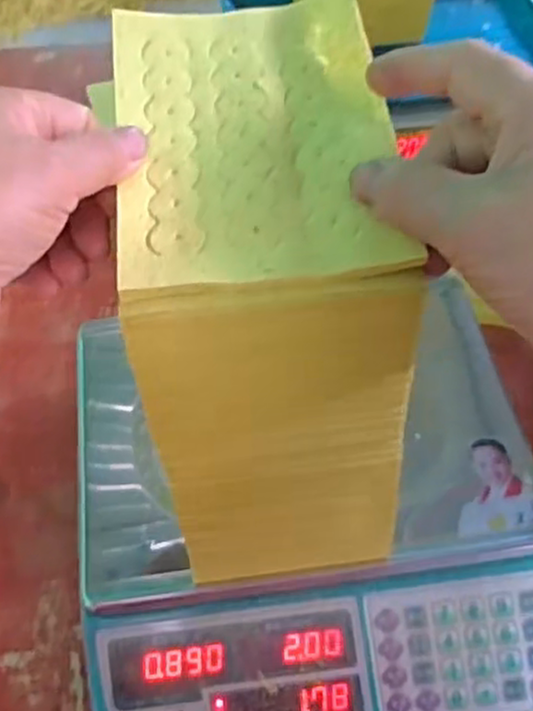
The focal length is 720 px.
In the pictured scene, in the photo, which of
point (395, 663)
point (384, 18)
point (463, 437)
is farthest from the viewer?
point (384, 18)

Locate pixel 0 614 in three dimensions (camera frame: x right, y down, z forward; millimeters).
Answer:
(-197, 191, 513)

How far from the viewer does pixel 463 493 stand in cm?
45.9

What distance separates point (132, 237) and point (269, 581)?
242 mm

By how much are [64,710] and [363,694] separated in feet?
0.670

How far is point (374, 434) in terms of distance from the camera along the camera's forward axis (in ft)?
1.142

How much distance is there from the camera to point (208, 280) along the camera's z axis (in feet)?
0.900

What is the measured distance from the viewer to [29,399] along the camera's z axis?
63.0 centimetres

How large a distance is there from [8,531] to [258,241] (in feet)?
1.246

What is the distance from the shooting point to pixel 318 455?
354mm

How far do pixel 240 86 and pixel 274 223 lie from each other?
8.1 cm

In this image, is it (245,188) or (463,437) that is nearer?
(245,188)

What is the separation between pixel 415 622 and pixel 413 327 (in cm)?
22.7

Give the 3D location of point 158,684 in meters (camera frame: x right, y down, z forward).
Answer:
(-0.066, 0.202, 0.427)

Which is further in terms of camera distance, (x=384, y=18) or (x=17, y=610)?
(x=384, y=18)

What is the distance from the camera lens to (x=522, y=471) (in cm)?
46.7

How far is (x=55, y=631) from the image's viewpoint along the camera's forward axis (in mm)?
506

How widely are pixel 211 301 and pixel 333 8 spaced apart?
0.159m

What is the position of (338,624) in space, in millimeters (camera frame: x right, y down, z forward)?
(44, 166, 439)

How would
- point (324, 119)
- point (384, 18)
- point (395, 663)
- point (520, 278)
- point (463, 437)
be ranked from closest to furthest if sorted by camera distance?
point (520, 278) → point (324, 119) → point (395, 663) → point (463, 437) → point (384, 18)

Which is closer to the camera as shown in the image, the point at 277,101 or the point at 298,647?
the point at 277,101

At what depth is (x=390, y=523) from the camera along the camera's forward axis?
403mm

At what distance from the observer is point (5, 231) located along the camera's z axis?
0.241 meters
